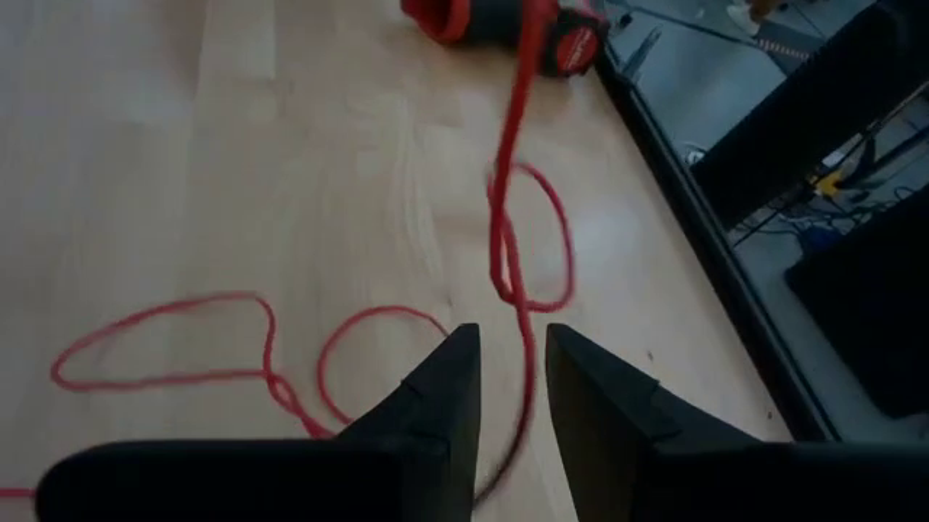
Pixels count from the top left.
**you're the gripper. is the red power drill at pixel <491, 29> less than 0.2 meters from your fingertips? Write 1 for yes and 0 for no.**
0

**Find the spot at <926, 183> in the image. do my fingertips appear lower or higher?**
lower

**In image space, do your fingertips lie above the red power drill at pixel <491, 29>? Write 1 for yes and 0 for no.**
0

